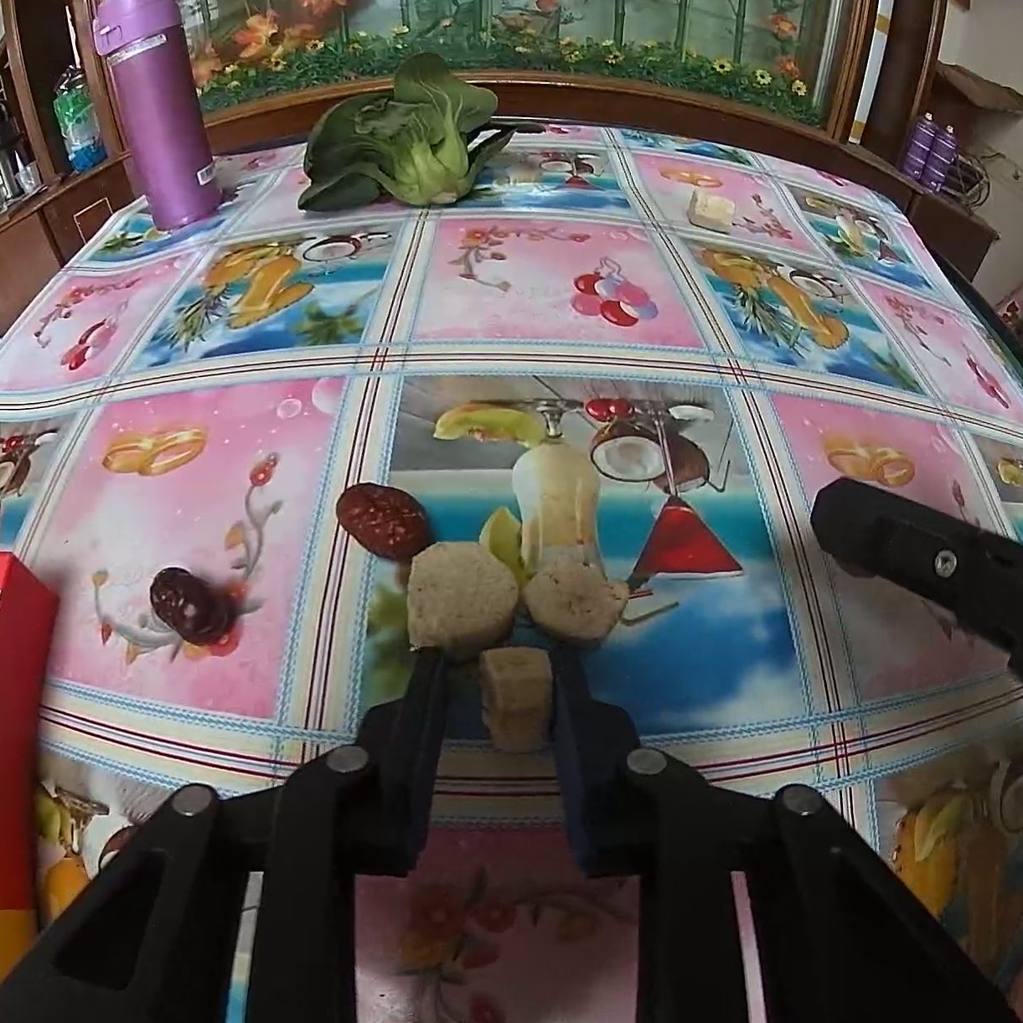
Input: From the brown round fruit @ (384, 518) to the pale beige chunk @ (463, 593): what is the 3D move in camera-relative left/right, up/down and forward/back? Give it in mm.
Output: 22 right, 19 down, 14 back
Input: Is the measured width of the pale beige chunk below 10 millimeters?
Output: Nope
